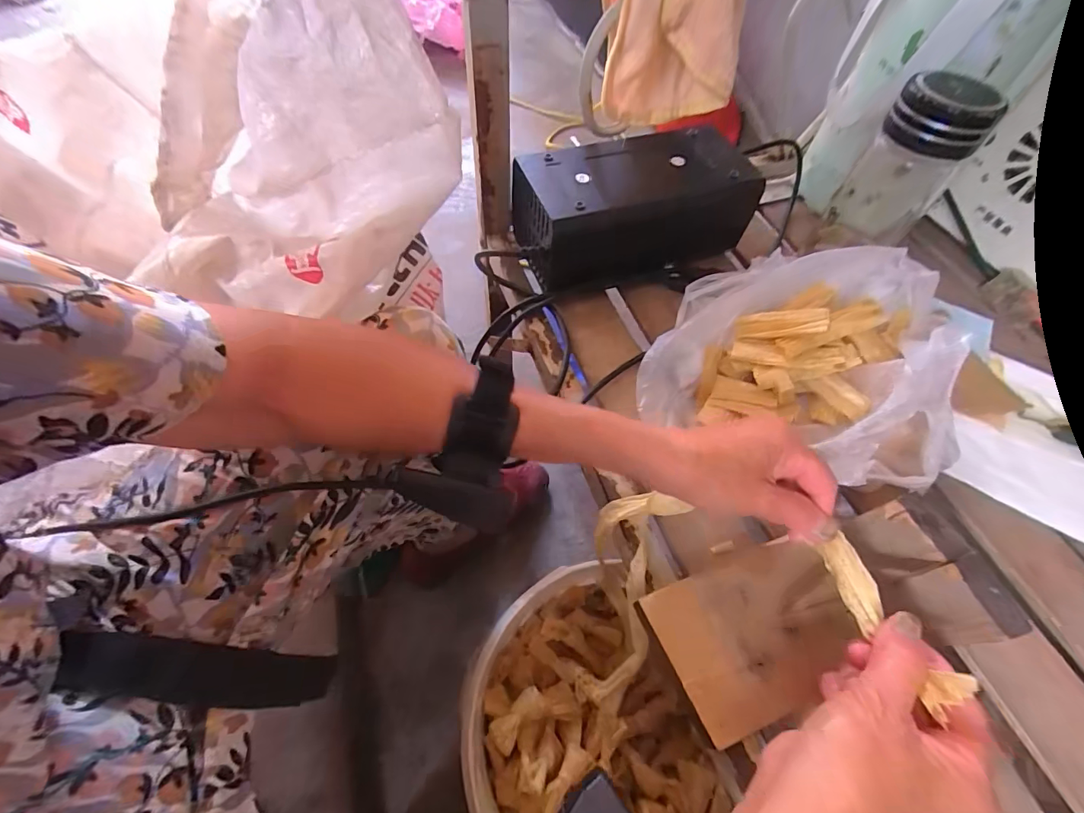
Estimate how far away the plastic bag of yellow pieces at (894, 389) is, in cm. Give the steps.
Edge pixels: (640, 363), (963, 363)
True span ≈ 26.2 cm
Span in the image = 963 - 640 = 323 px
Focal length ≈ 460 px
Distance from the camera = focal length * true span / span in the image = 460 * 26.2 / 323 = 37.3 cm
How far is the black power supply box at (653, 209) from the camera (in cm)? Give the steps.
Edge pixels: (513, 227), (765, 180)
True span ≈ 25.0 cm
Span in the image = sqrt((765 - 513)^2 + (227 - 180)^2) = 256 px
Distance from the camera = focal length * true span / span in the image = 460 * 25.0 / 256 = 44.9 cm
